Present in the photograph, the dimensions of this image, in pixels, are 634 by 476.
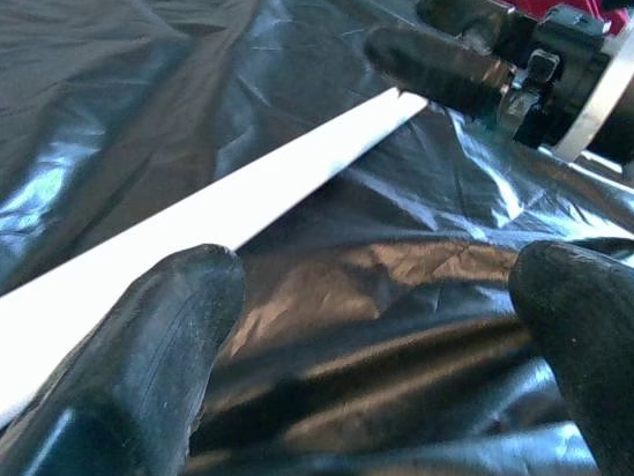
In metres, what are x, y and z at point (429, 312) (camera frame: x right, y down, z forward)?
(0.051, 0.034, 0.212)

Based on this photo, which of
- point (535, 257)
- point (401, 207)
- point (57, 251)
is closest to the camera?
point (535, 257)

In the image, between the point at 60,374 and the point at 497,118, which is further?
the point at 497,118

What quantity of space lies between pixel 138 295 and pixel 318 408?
123 millimetres

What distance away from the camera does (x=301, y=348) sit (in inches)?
7.52

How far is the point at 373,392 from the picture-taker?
0.19 meters

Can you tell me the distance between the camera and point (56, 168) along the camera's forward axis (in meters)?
0.21

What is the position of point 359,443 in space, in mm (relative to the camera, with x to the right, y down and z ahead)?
(16, 76, 174)

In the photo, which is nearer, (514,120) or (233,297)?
(233,297)

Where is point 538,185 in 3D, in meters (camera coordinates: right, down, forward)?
(0.147, -0.035, 0.300)

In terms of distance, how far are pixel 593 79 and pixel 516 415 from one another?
0.14 metres

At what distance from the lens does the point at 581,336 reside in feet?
0.25

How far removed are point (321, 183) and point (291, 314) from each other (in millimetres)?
82

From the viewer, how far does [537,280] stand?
0.09 m

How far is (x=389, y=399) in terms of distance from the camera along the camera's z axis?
185mm

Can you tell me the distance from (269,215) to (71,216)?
84 millimetres

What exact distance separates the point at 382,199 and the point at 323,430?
0.13 meters

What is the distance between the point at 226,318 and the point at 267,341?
10.0 centimetres

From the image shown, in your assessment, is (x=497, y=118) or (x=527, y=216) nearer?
(x=497, y=118)

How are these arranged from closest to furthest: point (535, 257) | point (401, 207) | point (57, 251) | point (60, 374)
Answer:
point (60, 374), point (535, 257), point (57, 251), point (401, 207)

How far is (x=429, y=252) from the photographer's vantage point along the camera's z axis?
231 mm

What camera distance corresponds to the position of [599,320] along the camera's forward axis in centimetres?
7.2

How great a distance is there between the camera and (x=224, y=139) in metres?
0.25
